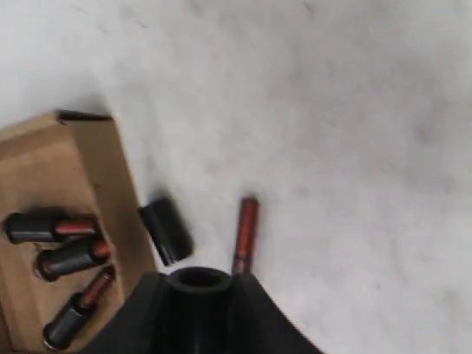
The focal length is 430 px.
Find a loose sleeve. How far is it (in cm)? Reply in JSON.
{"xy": [167, 231], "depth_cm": 22.4}
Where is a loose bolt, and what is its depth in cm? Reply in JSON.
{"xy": [245, 234], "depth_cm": 20.9}
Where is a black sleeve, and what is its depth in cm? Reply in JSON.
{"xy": [196, 348], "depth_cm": 10.8}
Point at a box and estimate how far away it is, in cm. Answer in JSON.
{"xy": [11, 186], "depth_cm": 29.0}
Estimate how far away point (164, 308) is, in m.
0.102
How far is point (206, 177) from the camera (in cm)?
22.2
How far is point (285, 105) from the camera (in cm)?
19.5
